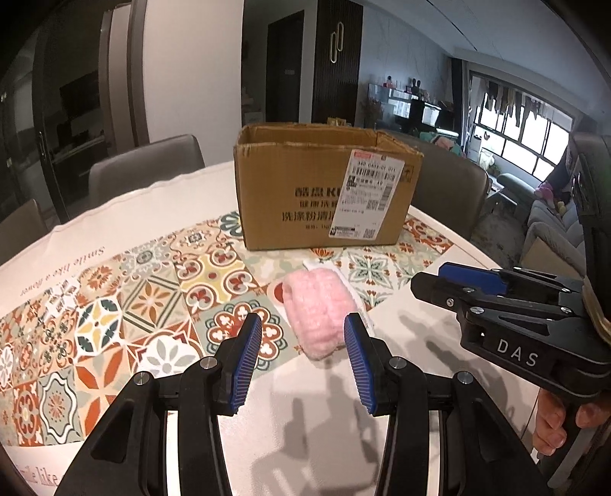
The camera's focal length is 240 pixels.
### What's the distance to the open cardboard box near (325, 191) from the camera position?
27.3 cm.

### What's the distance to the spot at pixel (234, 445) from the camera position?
14.2 cm.

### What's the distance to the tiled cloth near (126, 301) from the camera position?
24.0 cm.

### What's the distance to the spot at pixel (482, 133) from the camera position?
348.9 cm.

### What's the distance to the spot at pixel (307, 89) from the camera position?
215.8 cm.

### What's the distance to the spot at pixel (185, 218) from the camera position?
39.1 cm.

